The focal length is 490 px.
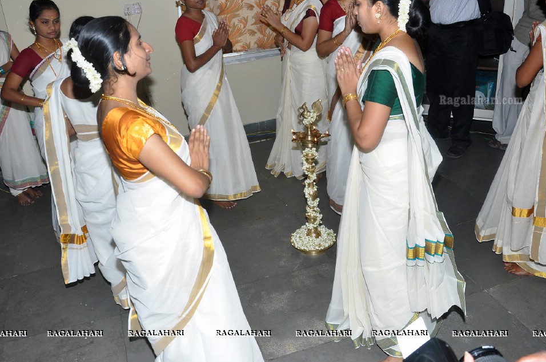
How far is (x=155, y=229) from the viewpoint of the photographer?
1.76 metres

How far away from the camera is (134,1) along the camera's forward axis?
4.39 meters

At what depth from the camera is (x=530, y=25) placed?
4.06 metres

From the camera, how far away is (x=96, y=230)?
105 inches

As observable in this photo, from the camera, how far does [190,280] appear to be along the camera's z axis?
6.00ft

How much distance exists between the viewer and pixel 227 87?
3.66 meters

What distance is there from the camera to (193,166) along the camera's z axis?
176cm

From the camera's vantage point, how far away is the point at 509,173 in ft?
8.98

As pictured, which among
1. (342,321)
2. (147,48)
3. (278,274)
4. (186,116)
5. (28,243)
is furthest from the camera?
(186,116)

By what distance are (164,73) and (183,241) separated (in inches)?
128

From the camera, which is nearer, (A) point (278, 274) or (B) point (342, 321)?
(B) point (342, 321)

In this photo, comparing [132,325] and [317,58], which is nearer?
[132,325]

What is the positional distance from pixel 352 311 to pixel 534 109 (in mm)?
1434

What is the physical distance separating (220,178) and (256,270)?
101cm

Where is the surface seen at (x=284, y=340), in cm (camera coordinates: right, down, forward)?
(6, 77, 240)

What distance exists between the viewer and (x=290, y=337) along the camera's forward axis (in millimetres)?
2413

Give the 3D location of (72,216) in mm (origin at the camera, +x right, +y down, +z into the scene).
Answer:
(-1099, 197, 2708)

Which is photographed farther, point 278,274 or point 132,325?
point 278,274

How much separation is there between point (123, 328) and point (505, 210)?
2.22 meters

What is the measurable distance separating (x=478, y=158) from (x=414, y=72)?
2649mm

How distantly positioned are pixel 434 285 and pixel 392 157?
1.97ft

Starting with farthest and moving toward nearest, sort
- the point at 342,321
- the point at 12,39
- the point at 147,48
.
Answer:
1. the point at 12,39
2. the point at 342,321
3. the point at 147,48

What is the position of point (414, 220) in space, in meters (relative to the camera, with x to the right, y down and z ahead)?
(0.58, 0.16, 2.01)
